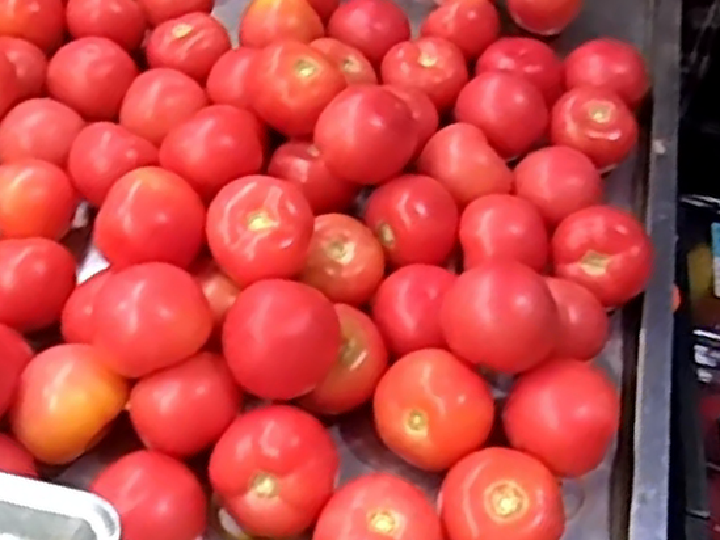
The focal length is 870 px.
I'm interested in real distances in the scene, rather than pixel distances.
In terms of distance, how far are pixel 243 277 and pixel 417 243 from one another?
0.128 metres

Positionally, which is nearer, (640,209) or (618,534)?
(618,534)

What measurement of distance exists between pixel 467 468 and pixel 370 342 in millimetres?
98

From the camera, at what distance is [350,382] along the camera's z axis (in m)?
0.520

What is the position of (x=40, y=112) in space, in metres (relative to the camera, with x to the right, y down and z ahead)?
(-0.234, -0.116, 0.624)

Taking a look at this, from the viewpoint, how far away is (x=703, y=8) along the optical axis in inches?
36.54

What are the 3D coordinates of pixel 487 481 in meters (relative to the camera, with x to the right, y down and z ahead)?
(0.068, 0.113, 0.473)

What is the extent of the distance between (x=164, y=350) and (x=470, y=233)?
0.221m

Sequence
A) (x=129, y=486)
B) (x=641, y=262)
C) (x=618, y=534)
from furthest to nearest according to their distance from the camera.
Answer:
(x=641, y=262) → (x=618, y=534) → (x=129, y=486)

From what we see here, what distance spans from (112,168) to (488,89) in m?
0.284

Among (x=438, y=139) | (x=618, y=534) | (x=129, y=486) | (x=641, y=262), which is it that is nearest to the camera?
(x=129, y=486)

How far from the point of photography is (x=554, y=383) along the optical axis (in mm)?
505

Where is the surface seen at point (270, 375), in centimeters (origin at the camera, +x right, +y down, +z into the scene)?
(-5.0, 5.8, 48.1)

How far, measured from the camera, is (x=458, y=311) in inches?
20.29

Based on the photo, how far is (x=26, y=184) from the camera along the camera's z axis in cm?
57.4

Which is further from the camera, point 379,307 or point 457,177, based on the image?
point 457,177

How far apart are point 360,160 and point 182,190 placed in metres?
0.128

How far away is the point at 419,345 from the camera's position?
1.767 ft

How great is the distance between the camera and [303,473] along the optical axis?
18.48 inches

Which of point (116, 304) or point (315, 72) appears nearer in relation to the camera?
point (116, 304)

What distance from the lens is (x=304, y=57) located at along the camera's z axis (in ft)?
1.974

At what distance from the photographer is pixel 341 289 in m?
0.553

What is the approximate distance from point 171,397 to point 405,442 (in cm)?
13.7
